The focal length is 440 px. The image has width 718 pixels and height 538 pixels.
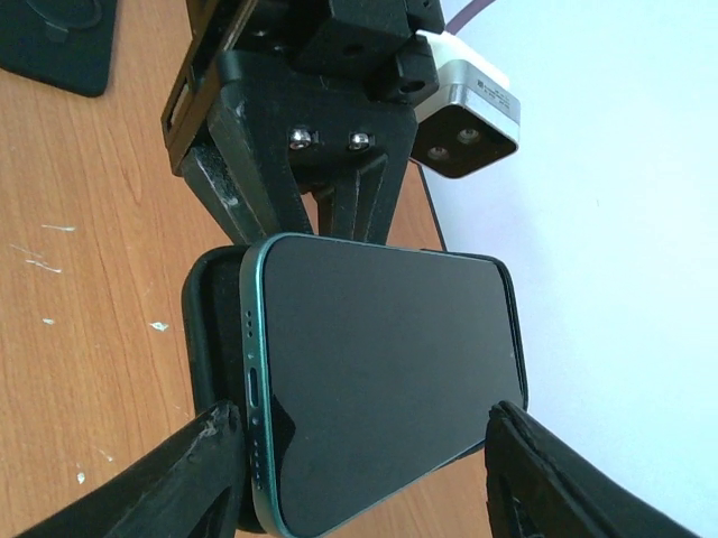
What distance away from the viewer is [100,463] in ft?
0.939

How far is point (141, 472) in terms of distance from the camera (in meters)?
0.067

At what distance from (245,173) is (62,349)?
24.9cm

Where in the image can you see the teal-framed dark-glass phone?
(381, 369)

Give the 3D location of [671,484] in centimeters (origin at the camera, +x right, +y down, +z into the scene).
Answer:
(33.2, 23.1, 46.0)

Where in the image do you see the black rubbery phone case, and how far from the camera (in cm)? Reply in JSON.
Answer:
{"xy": [208, 326], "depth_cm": 11.3}

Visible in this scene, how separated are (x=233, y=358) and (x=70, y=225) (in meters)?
0.270

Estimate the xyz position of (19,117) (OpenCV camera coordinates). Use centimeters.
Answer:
(-24.3, -10.7, 31.1)

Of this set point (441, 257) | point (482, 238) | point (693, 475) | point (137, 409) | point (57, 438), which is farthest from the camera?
point (482, 238)

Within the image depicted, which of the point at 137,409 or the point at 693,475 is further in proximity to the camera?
the point at 693,475

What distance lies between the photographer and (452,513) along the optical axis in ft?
1.569

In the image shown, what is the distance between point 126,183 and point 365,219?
0.918ft

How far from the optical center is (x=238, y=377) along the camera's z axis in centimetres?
11.3

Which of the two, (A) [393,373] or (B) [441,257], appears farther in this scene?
(B) [441,257]

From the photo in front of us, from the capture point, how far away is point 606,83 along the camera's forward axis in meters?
0.464

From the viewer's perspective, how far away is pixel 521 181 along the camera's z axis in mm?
544

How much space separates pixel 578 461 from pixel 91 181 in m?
0.367

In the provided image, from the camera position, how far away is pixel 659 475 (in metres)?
0.468

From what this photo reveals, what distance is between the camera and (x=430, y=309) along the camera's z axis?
14.7 cm
